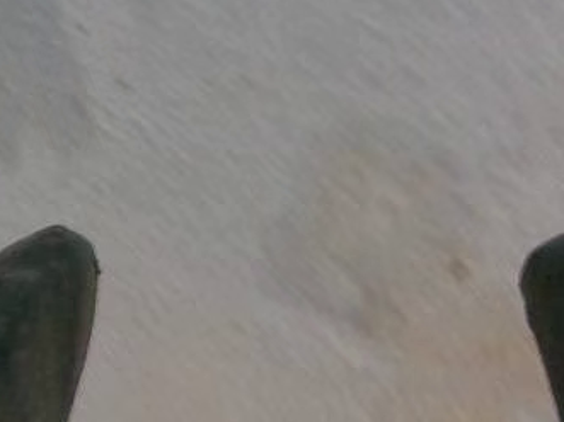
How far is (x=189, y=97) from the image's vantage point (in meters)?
0.18

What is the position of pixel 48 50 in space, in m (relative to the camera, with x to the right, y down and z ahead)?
(-0.061, -0.042, 0.179)

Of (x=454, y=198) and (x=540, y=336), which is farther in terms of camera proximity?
(x=454, y=198)

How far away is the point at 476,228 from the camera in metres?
0.19

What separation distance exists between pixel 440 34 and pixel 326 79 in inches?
1.15

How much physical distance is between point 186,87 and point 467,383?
0.12 metres

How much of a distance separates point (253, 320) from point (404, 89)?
0.08 m

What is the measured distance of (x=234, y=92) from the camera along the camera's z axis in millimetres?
179

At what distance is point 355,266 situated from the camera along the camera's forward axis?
0.638ft

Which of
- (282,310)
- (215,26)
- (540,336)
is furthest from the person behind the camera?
(282,310)

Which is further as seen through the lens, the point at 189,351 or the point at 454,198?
the point at 189,351

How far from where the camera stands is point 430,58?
17.1 cm

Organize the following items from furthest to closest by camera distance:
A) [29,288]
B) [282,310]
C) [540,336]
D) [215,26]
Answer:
[282,310]
[215,26]
[540,336]
[29,288]

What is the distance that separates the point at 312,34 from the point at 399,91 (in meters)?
0.03

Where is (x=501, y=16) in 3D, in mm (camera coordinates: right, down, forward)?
(51, -46, 166)

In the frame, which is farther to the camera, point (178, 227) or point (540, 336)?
point (178, 227)

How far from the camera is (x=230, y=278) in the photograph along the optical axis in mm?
200

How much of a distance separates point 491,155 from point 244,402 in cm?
10.5

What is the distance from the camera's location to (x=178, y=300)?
20.4cm

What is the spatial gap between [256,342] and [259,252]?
30 mm

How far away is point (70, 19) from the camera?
175 millimetres

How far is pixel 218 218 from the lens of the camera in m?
0.19

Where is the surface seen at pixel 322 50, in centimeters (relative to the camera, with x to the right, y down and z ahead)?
(1.0, -4.0, 17.2)
